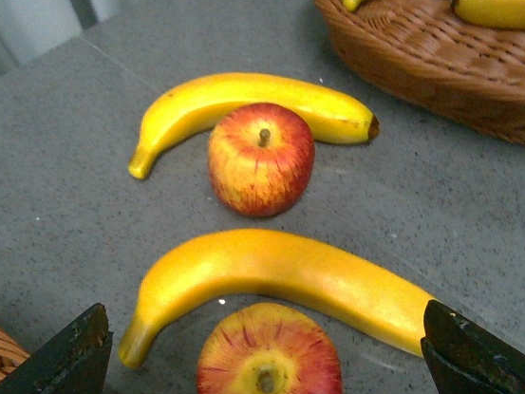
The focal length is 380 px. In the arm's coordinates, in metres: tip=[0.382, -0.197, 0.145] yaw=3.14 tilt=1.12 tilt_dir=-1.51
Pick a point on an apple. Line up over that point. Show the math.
Apple: pixel (269, 376)
Going straight down, the gripper lands at: (263, 372)
Gap right in the picture ~ 0.002 m
Gap up in the picture ~ -0.001 m
Picture right, in the arm's axes = (cos(yaw), sin(yaw)) = (cos(3.14), sin(3.14)) = (-1.000, 0.002)
Picture up, in the arm's axes = (-sin(yaw), cos(yaw)) = (-0.002, -1.000)
Move = gap right * picture right + gap up * picture up = 0.002 * (-1.000, 0.002) + (-0.001) * (-0.002, -1.000) = (-0.002, 0.001) m
Goal = tip + move = (0.382, -0.197) + (-0.002, 0.001) = (0.380, -0.196) m
Length of the move = sqrt((-0.002)**2 + 0.001**2) = 0.002 m
Already lined up (within 0.02 m)? 0.002 < 0.02, so yes
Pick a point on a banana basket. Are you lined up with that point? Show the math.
Banana basket: pixel (421, 65)
Going straight down, the gripper lands at: (263, 372)
Gap right in the picture ~ 0.120 m
Gap up in the picture ~ 0.201 m
Picture right, in the arm's axes = (cos(yaw), sin(yaw)) = (cos(3.14), sin(3.14)) = (-1.000, 0.002)
Picture up, in the arm's axes = (-sin(yaw), cos(yaw)) = (-0.002, -1.000)
Move = gap right * picture right + gap up * picture up = 0.120 * (-1.000, 0.002) + 0.201 * (-0.002, -1.000) = (-0.120, -0.201) m
Goal = tip + move = (0.382, -0.197) + (-0.120, -0.201) = (0.262, -0.398) m
Length of the move = sqrt((-0.120)**2 + (-0.201)**2) = 0.234 m
Lined up (within 0.02 m)? 0.234 >= 0.02, so no
